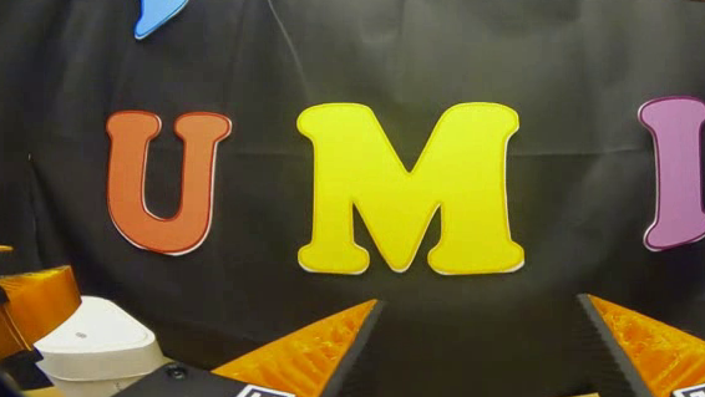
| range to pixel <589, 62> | 55.6 centimeters. |
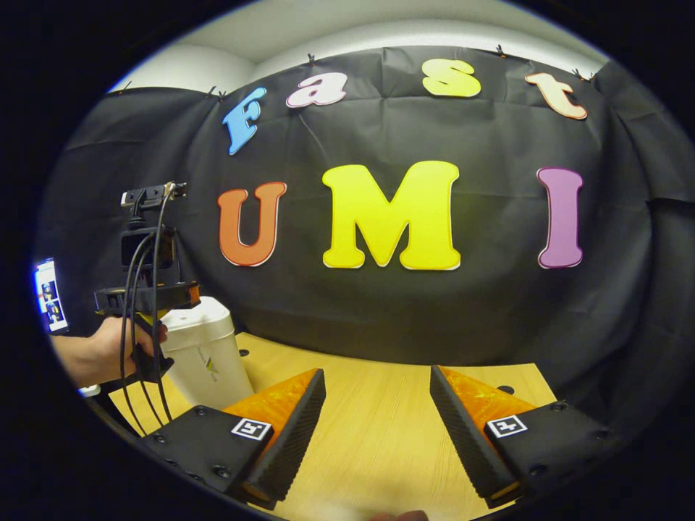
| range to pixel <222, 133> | 76.4 centimeters. |
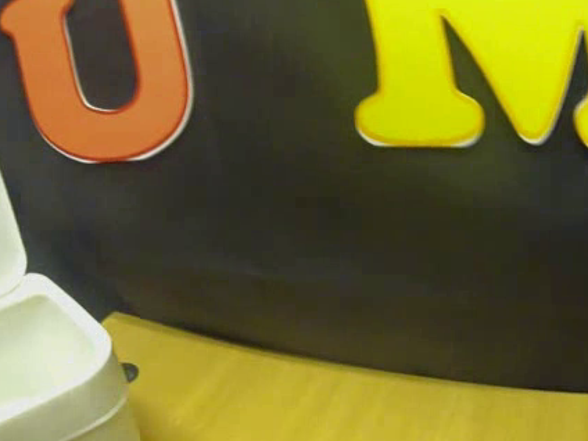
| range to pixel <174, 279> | 59.2 centimeters. |
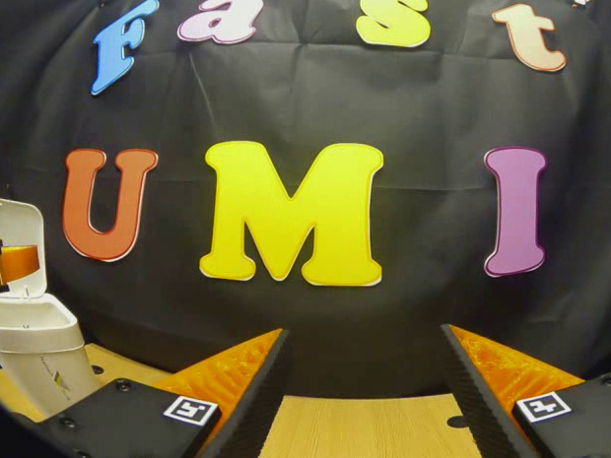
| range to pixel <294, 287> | 59.7 centimeters. |
